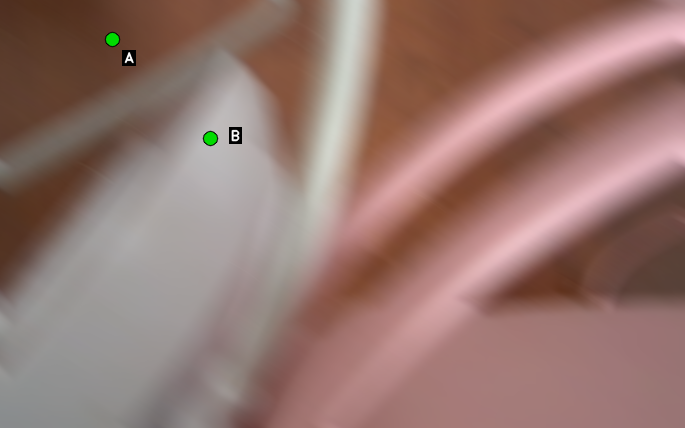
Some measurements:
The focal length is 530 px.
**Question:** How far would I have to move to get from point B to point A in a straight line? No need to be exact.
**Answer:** 0.10 meters

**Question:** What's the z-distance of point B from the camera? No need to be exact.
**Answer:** 0.08 meters

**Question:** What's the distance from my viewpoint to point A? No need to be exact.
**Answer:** 0.15 meters

